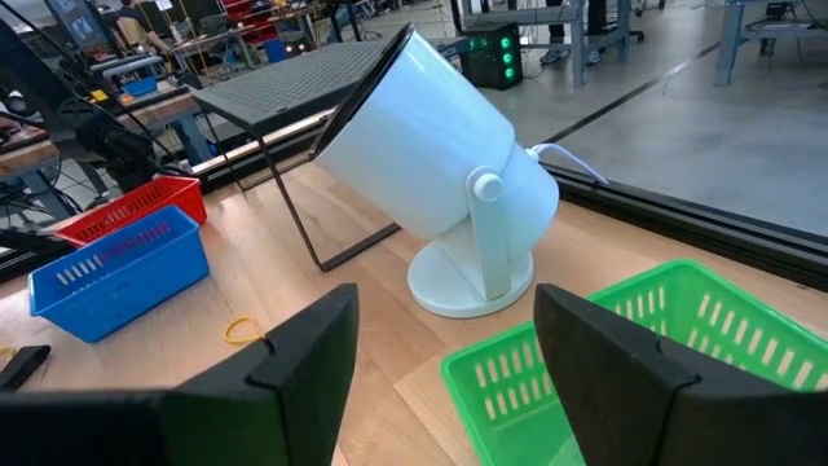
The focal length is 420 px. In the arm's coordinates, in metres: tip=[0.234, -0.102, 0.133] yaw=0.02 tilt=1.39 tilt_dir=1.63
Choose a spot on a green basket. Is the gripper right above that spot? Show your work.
Green basket: at (677, 299)
Going straight down, the gripper lands: below the image
Offset right in the image: about 0.114 m
Offset up in the image: about 0.098 m
Image right, in the arm's axes = (cos(yaw), sin(yaw)) = (cos(0.02), sin(0.02)) = (1.000, 0.020)
Image up, in the arm's axes = (-sin(yaw), cos(yaw)) = (-0.020, 1.000)
Move = offset right * image right + offset up * image up = 0.114 * (1.000, 0.020) + 0.098 * (-0.020, 1.000) = (0.112, 0.100) m
Target = tip + move = (0.234, -0.102) + (0.112, 0.100) = (0.346, -0.002) m
Distance to move = sqrt(0.112^2 + 0.100^2) = 0.150 m
Lined up (within 0.02 m)? 0.150 >= 0.02, so no
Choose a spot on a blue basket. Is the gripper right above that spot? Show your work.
Blue basket: at (105, 284)
Going straight down, the gripper lands: below the image
Offset right in the image: about -0.326 m
Offset up in the image: about 0.219 m
Image right, in the arm's axes = (cos(yaw), sin(yaw)) = (cos(0.02), sin(0.02)) = (1.000, 0.020)
Image up, in the arm's axes = (-sin(yaw), cos(yaw)) = (-0.020, 1.000)
Move = offset right * image right + offset up * image up = -0.326 * (1.000, 0.020) + 0.219 * (-0.020, 1.000) = (-0.330, 0.212) m
Target = tip + move = (0.234, -0.102) + (-0.330, 0.212) = (-0.096, 0.110) m
Distance to move = sqrt((-0.330)^2 + 0.212^2) = 0.392 m
Lined up (within 0.02 m)? 0.392 >= 0.02, so no
